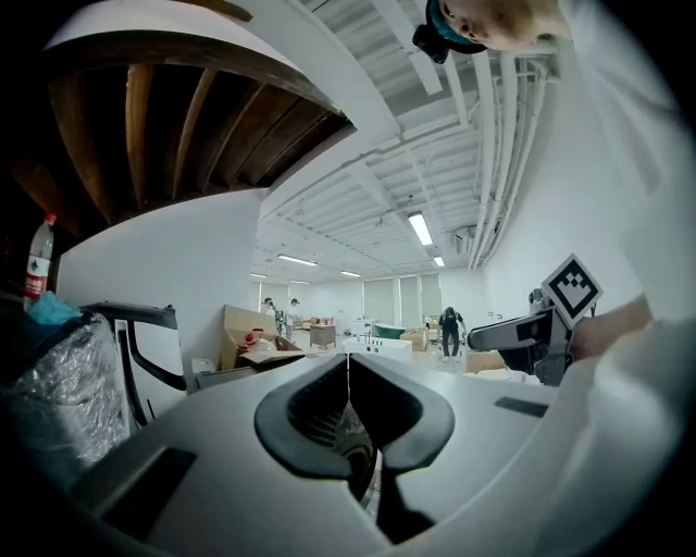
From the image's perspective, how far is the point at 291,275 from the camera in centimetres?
513.7

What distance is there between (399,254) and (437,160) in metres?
3.16

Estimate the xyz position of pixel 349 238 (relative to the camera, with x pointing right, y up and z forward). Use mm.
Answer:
(99, 814, 3532)

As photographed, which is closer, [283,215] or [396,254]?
[283,215]

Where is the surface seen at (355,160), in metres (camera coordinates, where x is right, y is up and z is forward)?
(0.085, 0.988, 1.235)

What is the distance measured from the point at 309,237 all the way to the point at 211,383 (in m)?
2.89

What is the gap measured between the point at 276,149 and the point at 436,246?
3.82m

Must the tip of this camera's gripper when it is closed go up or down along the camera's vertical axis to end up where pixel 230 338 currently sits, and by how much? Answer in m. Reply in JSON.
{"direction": "down", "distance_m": 0.398}

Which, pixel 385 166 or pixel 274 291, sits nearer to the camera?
pixel 385 166

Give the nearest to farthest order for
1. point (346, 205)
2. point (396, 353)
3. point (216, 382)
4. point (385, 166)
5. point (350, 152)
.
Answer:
1. point (216, 382)
2. point (350, 152)
3. point (385, 166)
4. point (346, 205)
5. point (396, 353)

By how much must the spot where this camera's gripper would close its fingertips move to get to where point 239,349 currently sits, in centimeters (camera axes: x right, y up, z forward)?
(-65.8, -40.4, 75.8)

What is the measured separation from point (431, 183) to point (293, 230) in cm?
228.4

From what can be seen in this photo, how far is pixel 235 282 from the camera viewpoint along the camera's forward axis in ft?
4.79

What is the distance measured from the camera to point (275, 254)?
3.98 metres

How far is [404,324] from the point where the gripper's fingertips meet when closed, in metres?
5.83

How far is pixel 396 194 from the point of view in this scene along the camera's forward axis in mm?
2026

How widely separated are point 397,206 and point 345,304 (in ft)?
14.69

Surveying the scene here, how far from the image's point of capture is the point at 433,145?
1197 millimetres

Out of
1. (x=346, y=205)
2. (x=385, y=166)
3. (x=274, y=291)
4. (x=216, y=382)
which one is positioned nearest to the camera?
(x=216, y=382)

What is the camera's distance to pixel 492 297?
338.9cm

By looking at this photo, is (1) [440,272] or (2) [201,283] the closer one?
(2) [201,283]

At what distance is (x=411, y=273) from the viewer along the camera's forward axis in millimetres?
5273

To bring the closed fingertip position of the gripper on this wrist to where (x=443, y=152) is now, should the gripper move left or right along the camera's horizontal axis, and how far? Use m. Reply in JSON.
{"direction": "right", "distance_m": 0.965}

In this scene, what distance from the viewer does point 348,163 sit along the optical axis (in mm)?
1274

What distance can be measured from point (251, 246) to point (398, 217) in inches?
74.97

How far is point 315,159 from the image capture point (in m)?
1.21

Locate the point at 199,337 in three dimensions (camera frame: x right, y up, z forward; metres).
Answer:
(-1.245, -0.530, 1.089)
